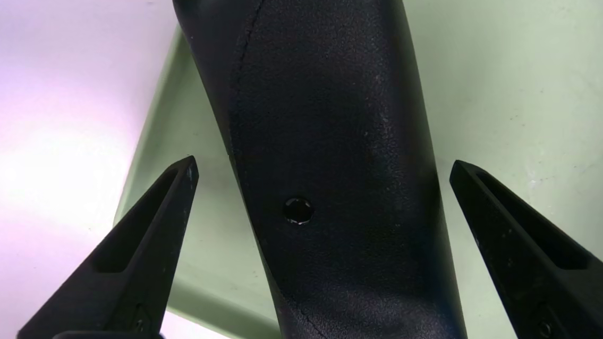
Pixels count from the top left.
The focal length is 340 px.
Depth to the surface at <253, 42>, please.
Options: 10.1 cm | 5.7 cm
10.1 cm
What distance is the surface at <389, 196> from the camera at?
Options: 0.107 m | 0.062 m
0.107 m
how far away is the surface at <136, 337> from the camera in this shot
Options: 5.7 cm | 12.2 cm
5.7 cm
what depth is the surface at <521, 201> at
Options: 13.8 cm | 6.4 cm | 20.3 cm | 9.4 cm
9.4 cm
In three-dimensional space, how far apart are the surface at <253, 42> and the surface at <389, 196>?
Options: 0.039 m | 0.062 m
0.062 m
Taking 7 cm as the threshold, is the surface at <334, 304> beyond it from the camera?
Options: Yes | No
Yes
